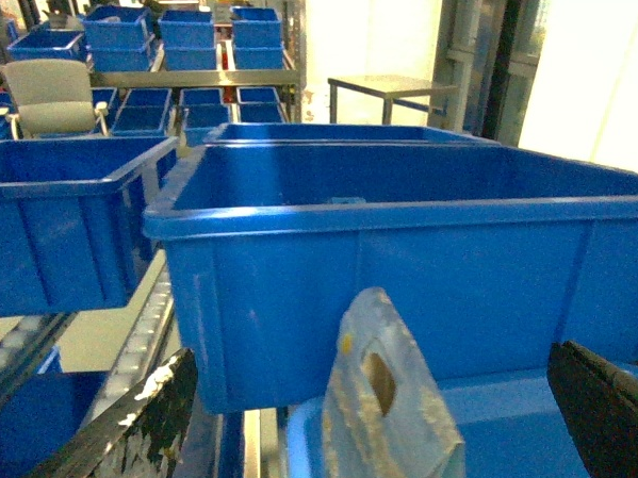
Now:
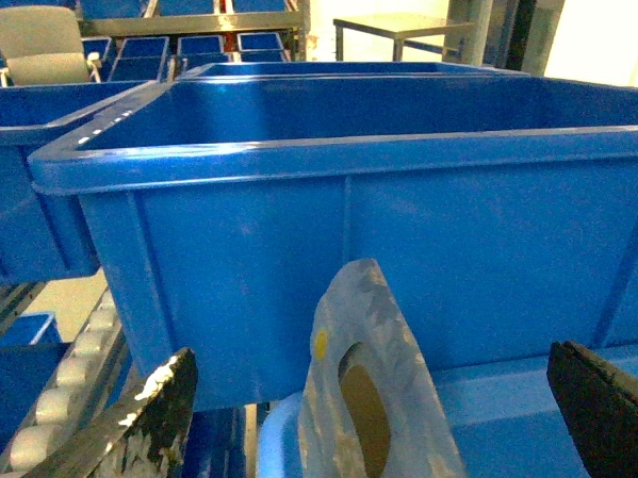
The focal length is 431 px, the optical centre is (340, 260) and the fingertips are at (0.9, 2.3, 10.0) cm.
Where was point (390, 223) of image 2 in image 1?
[390, 264]
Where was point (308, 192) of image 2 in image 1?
[331, 242]
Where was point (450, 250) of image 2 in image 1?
[435, 286]
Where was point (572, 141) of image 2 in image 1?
[526, 208]
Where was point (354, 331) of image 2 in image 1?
[370, 331]
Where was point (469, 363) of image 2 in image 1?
[451, 376]
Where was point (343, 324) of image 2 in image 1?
[362, 327]
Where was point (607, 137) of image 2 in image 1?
[551, 206]
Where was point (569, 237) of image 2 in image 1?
[525, 277]
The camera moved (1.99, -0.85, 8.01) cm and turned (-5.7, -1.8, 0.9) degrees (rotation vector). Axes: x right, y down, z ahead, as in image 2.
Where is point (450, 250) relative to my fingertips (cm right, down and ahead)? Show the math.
In image 1: (435, 286)
Lens distortion: small
Corrected for the turn = (435, 286) rotated by (5.7, 1.8, -0.9) degrees = (449, 242)
Shift in y = 242 - 250 = -8 px, too small to triangulate
Estimated depth: about 24.8 cm
Right of the camera = (x - centre x) * depth / focal length = (450 - 340) * 24.8 / 431 = 6.3 cm
Down from the camera = (y - centre y) * depth / focal length = (250 - 260) * 24.8 / 431 = -0.6 cm
From the fingertips = (right, down, depth) - fingertips = (6.3, -0.6, 24.8) - (0.9, 2.3, 10.0) = (5.4, -2.9, 14.8) cm
Between the fingers? no
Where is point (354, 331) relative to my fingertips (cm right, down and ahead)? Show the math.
In image 1: (370, 331)
Lens distortion: small
Corrected for the turn = (370, 331) rotated by (5.7, 1.8, -0.9) degrees = (384, 287)
Shift in y = 287 - 331 = -44 px
Pixels from centre = 287 - 260 = 27 px
Depth = (focal length * move down - pixels from centre * move ahead) / shift = (431 * (-0.85) - 27 * 8.01) / (-44) = (-366.35 - 216.27) / (-44) = -582.62 / (-44) = 13.2 cm
Right of the camera = (x - centre x) * depth / focal length = (354 - 340) * 13.2 / 431 = 0.4 cm
Down from the camera = (y - centre y) * depth / focal length = (331 - 260) * 13.2 / 431 = 2.2 cm
From the fingertips = (right, down, depth) - fingertips = (0.4, 2.2, 13.2) - (0.9, 2.3, 10.0) = (-0.5, -0.1, 3.2) cm
Between the fingers? no
